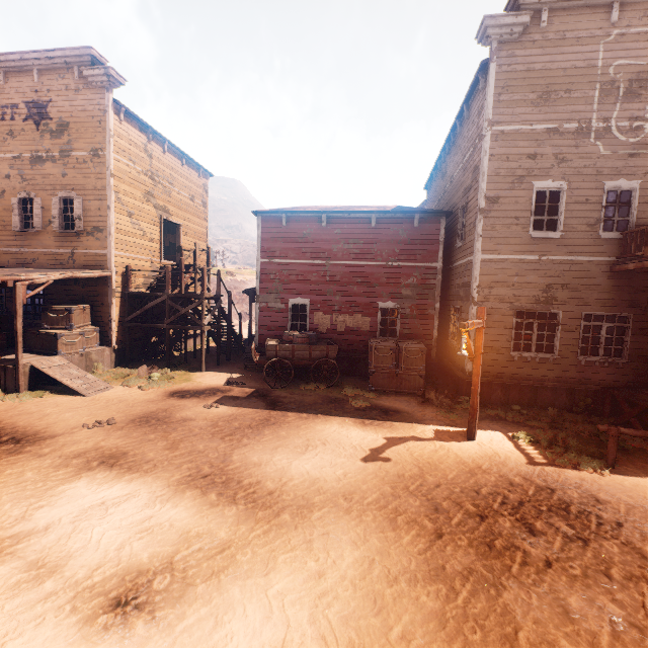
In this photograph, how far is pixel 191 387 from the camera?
39.0ft

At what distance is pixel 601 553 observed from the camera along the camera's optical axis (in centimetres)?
464

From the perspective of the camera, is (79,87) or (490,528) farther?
(79,87)

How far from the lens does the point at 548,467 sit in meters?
7.05

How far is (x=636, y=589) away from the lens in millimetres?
4066

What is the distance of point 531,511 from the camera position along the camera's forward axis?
18.1ft

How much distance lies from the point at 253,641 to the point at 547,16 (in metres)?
15.9

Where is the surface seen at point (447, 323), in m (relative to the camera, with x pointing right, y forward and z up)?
(5.37, 14.14, 0.02)

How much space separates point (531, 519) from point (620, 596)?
4.56 feet

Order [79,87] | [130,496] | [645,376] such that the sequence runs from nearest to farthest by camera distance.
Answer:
[130,496] → [645,376] → [79,87]

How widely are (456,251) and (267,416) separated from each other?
981 centimetres

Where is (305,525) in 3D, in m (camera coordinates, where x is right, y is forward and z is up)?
(-0.29, 4.96, -3.09)

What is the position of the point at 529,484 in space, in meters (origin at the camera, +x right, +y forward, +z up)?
(4.03, 6.36, -3.15)

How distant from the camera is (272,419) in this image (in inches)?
357

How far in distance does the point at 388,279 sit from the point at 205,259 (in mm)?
12970

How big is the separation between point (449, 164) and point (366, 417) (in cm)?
1291

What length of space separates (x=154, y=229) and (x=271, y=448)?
13646 millimetres

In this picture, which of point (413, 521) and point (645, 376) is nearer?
point (413, 521)

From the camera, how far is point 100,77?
12.9 meters

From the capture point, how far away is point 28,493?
5.45m

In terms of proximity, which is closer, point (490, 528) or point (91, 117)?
point (490, 528)

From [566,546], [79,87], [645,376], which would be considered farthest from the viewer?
[79,87]

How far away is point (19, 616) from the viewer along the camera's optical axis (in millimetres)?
3420
